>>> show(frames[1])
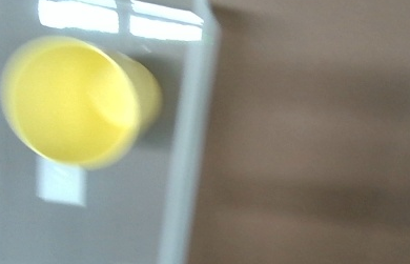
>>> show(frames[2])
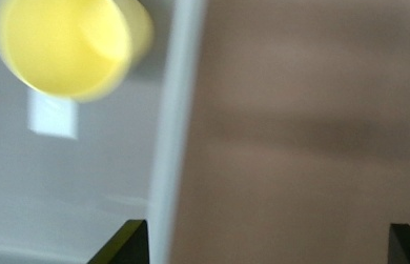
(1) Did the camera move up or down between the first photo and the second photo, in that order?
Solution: Down
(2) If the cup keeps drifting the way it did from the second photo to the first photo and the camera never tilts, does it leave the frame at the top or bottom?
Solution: Bottom
